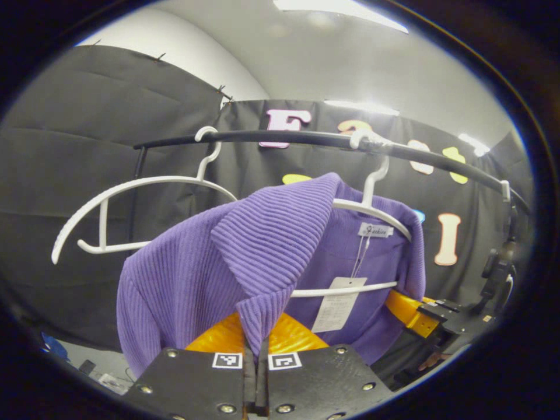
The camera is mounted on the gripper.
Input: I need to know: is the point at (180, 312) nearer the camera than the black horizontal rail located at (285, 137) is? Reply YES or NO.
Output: YES.
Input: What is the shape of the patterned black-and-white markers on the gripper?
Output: Square
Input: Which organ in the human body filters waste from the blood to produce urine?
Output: The kidney
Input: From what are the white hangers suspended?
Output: A black rail
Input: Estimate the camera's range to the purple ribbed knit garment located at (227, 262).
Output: Approx. 106 mm.
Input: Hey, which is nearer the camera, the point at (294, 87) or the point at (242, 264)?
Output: The point at (242, 264).
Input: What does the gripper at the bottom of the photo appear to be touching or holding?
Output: The purple ribbed garment
